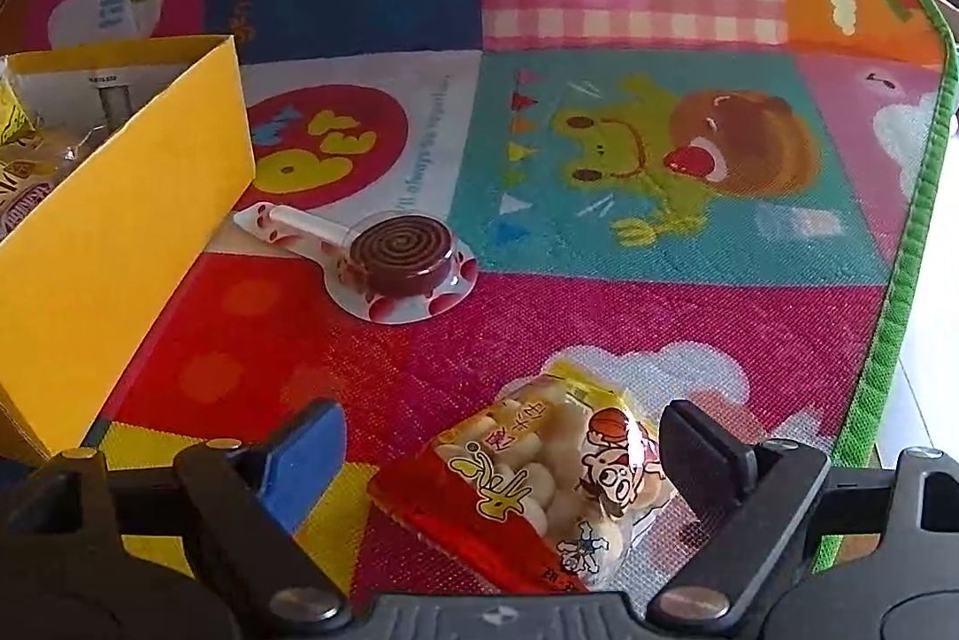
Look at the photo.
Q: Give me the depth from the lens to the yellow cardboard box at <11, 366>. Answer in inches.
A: ~6.1 in.
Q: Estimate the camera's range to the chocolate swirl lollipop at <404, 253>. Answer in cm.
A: ~25.2 cm.
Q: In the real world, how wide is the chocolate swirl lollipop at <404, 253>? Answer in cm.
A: ~4.1 cm.
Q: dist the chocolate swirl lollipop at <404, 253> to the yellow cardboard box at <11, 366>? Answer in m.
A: ~0.149 m.
